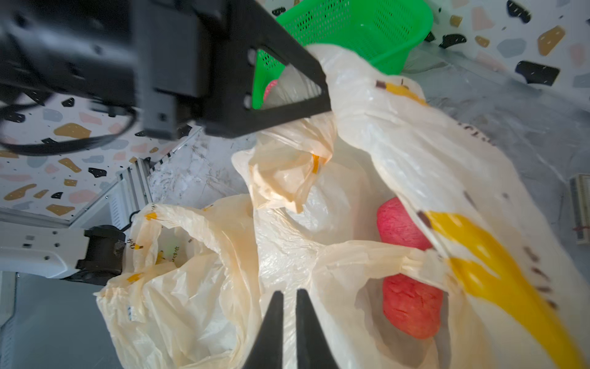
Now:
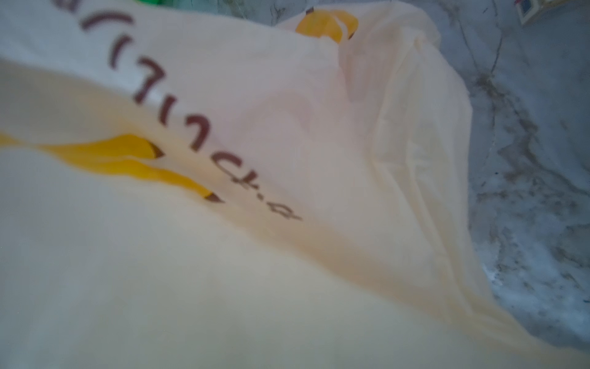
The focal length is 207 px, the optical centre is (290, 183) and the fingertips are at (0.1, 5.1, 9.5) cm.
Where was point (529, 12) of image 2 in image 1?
[581, 240]
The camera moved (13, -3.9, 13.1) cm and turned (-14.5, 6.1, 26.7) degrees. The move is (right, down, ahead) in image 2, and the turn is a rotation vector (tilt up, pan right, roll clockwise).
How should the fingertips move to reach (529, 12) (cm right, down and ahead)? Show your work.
Match in image 1: (581, 240)
Lens distortion: small, but non-square pixels can throw off triangulation
Depth by eye ≈ 15.9 cm
Right of the camera ≈ 18.5 cm
Down from the camera ≈ -12.3 cm
From the fingertips = (right, down, depth) - fingertips = (18.5, -12.3, 15.9) - (0.1, 5.1, 9.5) = (18.4, -17.4, 6.4) cm
Between the fingers? no
